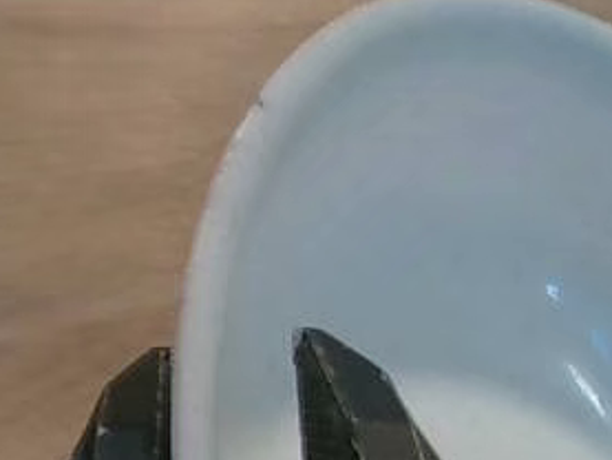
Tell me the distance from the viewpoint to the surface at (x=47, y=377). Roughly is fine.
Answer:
~228 mm.
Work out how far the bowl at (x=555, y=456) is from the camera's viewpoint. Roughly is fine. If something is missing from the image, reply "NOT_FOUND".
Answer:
~160 mm.
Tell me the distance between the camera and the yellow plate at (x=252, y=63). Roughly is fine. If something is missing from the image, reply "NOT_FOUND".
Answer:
NOT_FOUND
